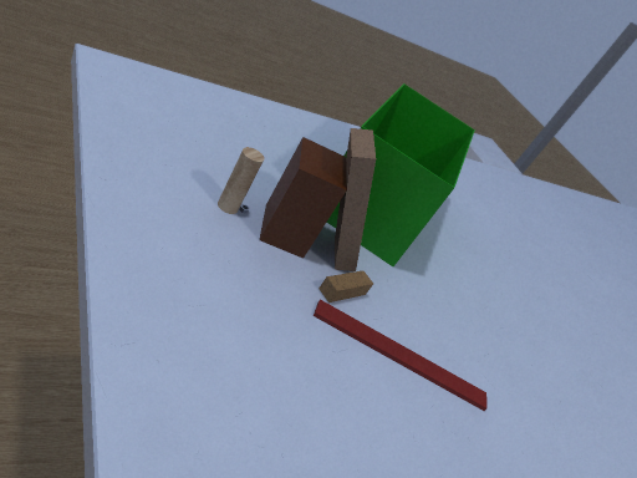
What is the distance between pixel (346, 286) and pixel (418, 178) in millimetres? 154 mm.
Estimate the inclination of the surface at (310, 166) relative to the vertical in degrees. 89°.
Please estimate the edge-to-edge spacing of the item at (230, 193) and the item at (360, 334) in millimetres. 140 mm.
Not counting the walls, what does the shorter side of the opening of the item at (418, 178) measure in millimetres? 123 mm.
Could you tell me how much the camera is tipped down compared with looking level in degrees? 33°.
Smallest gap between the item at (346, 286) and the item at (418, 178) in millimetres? 74 mm.
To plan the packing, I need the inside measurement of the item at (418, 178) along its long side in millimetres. 236 mm.
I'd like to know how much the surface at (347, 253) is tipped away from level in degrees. 90°.
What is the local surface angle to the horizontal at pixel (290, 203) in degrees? 90°.
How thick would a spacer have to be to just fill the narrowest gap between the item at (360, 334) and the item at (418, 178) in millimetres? 134 mm.
